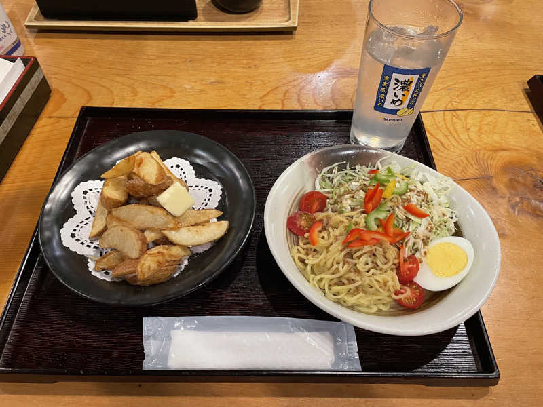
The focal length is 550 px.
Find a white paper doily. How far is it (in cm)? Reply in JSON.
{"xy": [91, 199], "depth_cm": 56.5}
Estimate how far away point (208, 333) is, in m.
0.50
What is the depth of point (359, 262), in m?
0.51
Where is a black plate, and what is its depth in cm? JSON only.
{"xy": [197, 264], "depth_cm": 51.7}
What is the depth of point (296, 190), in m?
0.56
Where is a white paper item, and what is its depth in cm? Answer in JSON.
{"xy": [248, 344], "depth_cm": 49.5}
